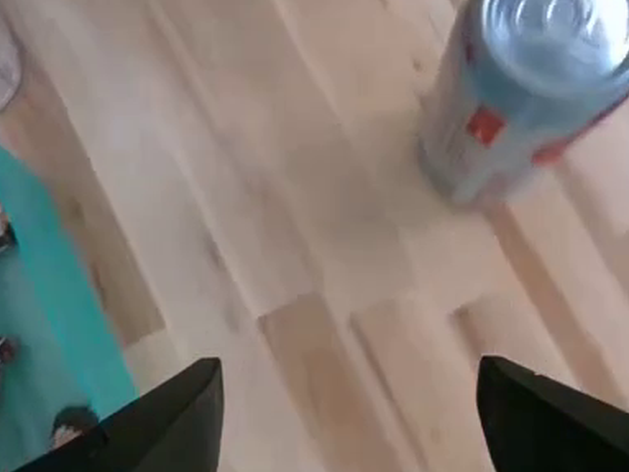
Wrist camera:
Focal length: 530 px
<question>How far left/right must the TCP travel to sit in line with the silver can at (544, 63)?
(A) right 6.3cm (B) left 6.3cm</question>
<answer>A</answer>
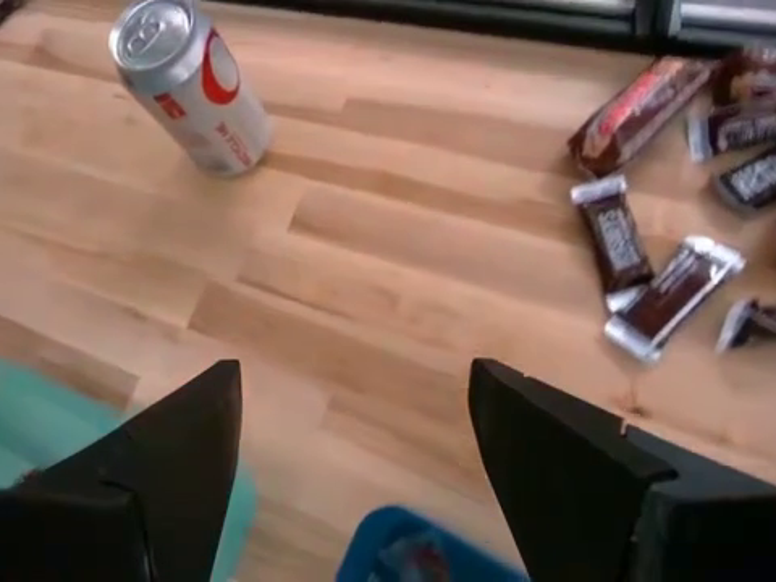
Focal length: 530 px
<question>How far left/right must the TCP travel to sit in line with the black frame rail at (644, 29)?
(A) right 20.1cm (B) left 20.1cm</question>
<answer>A</answer>
